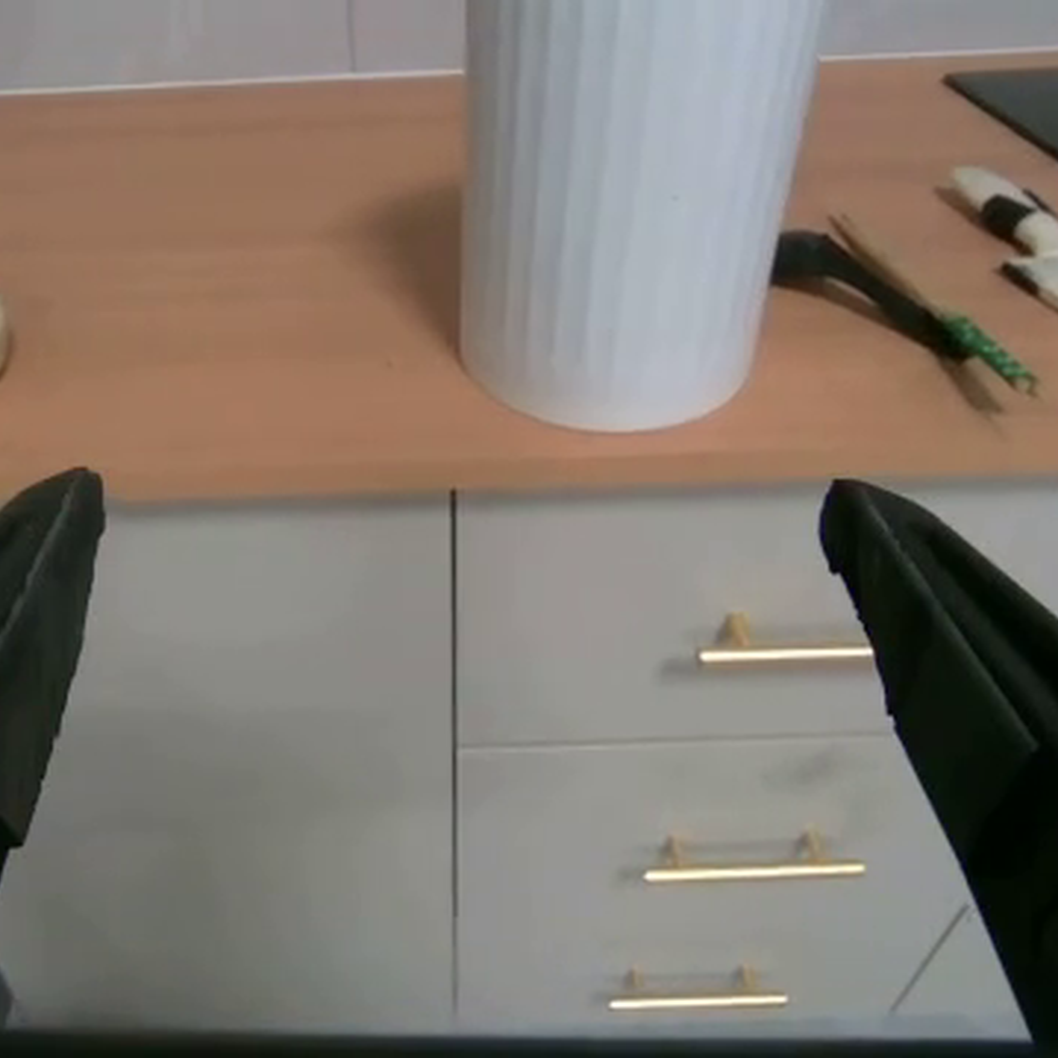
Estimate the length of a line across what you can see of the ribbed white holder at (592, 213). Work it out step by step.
Physical span ≈ 13.0 cm
Opposite edges: (461, 211), (781, 217)
Apparent span = √((781 − 461)² + (217 − 211)²) = 320 px
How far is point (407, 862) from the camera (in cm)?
65.1
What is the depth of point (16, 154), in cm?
66.9
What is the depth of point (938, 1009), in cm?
81.2
